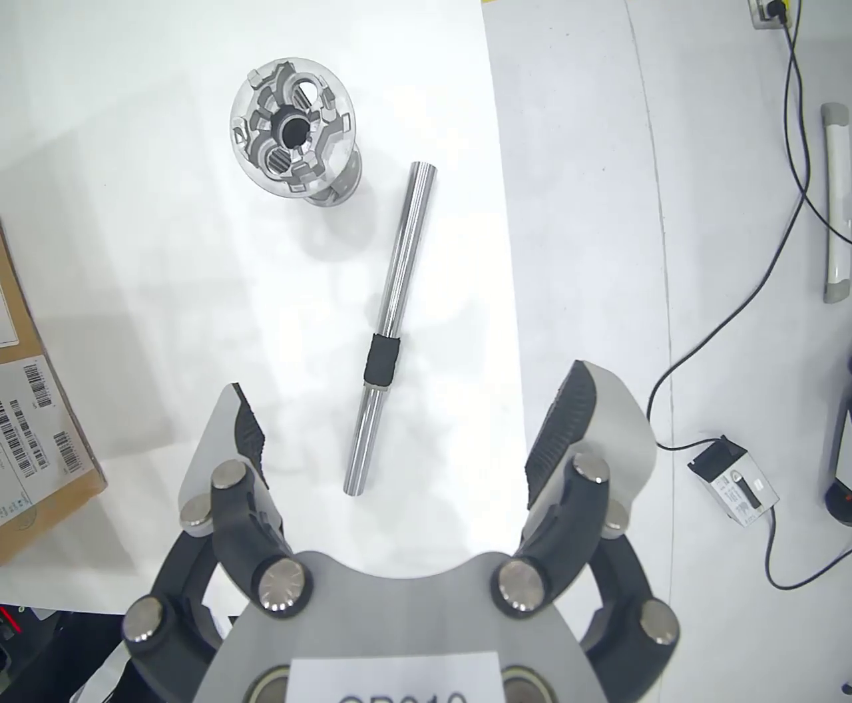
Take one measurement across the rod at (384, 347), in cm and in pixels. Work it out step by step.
True span: about 23.6 cm
Edge pixels: (351, 495), (426, 163)
Apparent span = sqrt((426 - 351)^2 + (495 - 163)^2) = 340 px
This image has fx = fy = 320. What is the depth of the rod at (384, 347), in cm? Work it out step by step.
Depth = focal length * true span / apparent span = 320 * 23.6 / 340 = 22.2 cm
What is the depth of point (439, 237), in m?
0.21
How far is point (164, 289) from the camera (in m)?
0.21
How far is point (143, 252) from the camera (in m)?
0.21
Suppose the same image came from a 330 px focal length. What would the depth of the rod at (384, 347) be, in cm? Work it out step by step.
Depth = focal length * true span / apparent span = 330 * 23.6 / 340 = 22.9 cm
